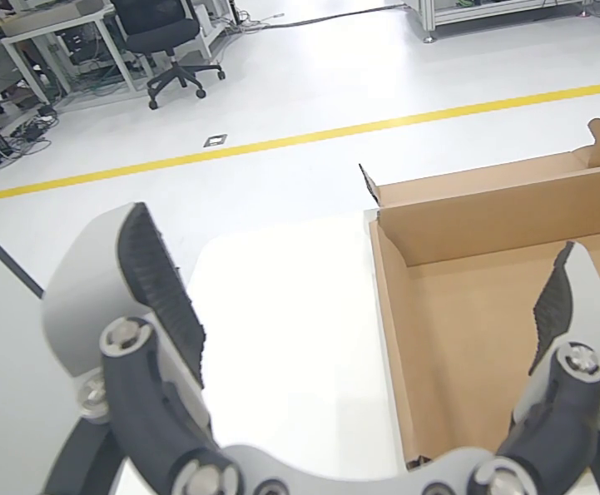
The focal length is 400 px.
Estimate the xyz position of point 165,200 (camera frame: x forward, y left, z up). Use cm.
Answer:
(199.2, 64.4, 22.6)

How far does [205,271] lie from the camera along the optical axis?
47.7cm

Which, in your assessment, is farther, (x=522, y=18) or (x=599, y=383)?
(x=522, y=18)

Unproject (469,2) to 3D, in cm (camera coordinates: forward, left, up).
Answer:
(261.8, -121.6, 177.4)

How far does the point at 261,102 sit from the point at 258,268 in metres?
2.335

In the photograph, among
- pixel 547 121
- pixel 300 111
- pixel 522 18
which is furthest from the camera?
pixel 522 18

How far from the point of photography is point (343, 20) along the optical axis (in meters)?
3.510

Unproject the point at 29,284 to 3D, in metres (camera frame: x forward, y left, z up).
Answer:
(0.579, 0.365, -0.050)

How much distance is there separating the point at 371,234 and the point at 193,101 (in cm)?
286.2

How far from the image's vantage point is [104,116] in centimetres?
306.5

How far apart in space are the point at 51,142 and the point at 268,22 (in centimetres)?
229.2

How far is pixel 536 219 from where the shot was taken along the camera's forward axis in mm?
357

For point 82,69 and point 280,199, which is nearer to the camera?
point 280,199

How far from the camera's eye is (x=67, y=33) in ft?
11.652

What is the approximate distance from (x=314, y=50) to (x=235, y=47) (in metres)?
0.914

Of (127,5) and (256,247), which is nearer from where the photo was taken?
(256,247)

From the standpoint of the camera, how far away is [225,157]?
215.8cm

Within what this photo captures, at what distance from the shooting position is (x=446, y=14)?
2.593m

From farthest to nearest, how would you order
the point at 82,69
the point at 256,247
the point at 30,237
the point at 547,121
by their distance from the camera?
the point at 82,69
the point at 30,237
the point at 547,121
the point at 256,247

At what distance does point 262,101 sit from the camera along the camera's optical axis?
2595mm

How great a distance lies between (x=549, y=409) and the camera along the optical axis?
6.9 cm

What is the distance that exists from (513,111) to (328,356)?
193.3 centimetres

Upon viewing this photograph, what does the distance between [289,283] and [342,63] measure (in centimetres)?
271.1
